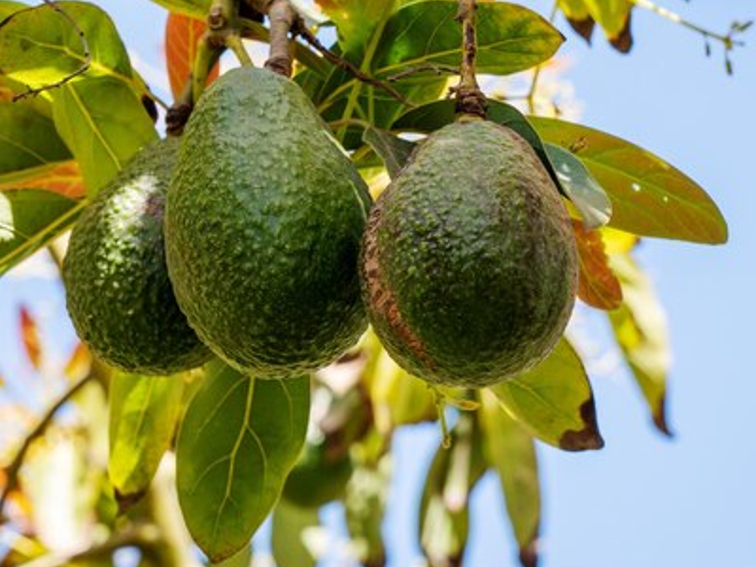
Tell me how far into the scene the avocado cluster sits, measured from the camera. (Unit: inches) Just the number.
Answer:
30.0
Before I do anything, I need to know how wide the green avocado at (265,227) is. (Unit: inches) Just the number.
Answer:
2.5
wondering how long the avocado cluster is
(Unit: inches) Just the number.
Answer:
6.5
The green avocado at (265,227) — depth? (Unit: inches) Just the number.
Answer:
29.8
